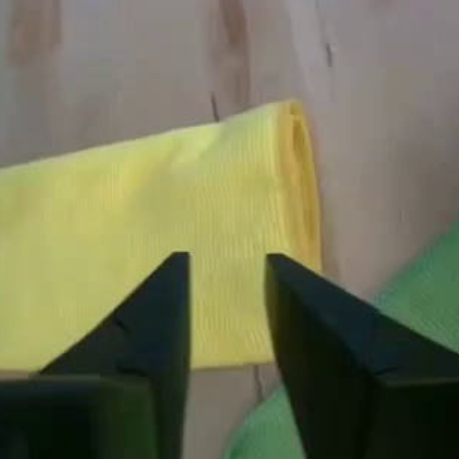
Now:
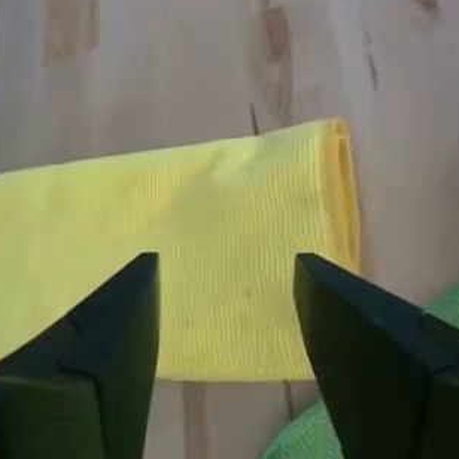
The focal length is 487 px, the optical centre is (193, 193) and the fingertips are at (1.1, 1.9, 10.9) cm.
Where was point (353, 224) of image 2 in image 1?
[311, 206]
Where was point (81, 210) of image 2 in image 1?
[50, 207]
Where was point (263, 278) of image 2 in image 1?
[223, 264]
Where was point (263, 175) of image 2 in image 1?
[221, 161]
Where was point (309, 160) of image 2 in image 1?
[265, 143]
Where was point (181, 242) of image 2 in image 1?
[144, 233]
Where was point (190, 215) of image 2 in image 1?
[152, 206]
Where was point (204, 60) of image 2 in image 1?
[165, 51]
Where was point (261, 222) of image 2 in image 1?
[220, 209]
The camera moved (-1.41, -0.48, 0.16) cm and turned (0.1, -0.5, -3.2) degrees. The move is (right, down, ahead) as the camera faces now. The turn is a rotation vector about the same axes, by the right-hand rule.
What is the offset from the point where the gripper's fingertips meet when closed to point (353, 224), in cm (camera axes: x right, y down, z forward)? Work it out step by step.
Same point in image 1: (311, 206)
Lens distortion: small
With the camera's turn undone = (311, 206) rotated by (-0.1, 0.5, 3.2) degrees = (315, 214)
Parallax in x = 315 - 353 = -38 px
Pixels from centre = 315 - 193 = 122 px
Depth = (focal length * move right - pixels from centre * move ahead) / parallax = (487 * (-1.41) - 122 * 0.16) / (-38) = (-686.67 - 19.52) / (-38) = -706.19 / (-38) = 18.6 cm
Right of the camera = (x - centre x) * depth / focal length = (353 - 193) * 18.6 / 487 = 6.1 cm
Down from the camera = (y - centre y) * depth / focal length = (224 - 193) * 18.6 / 487 = 1.2 cm
From the fingertips = (right, down, depth) - fingertips = (6.1, 1.2, 18.6) - (1.1, 1.9, 10.9) = (5.0, -0.7, 7.7) cm
Would the fingertips close on that exact spot? no
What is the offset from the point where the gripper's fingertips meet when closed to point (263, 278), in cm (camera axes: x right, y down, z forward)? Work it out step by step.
Same point in image 1: (223, 264)
Lens distortion: small
With the camera's turn undone = (223, 264) rotated by (-0.1, 0.5, 3.2) degrees = (223, 267)
Parallax in x = 223 - 263 = -40 px
Pixels from centre = 223 - 193 = 30 px
Depth = (focal length * move right - pixels from centre * move ahead) / parallax = (487 * (-1.41) - 30 * 0.16) / (-40) = (-686.67 - 4.8) / (-40) = -691.47 / (-40) = 17.3 cm
Right of the camera = (x - centre x) * depth / focal length = (263 - 193) * 17.3 / 487 = 2.5 cm
Down from the camera = (y - centre y) * depth / focal length = (278 - 193) * 17.3 / 487 = 3.0 cm
From the fingertips = (right, down, depth) - fingertips = (2.5, 3.0, 17.3) - (1.1, 1.9, 10.9) = (1.4, 1.1, 6.4) cm
Would the fingertips close on that exact spot? no
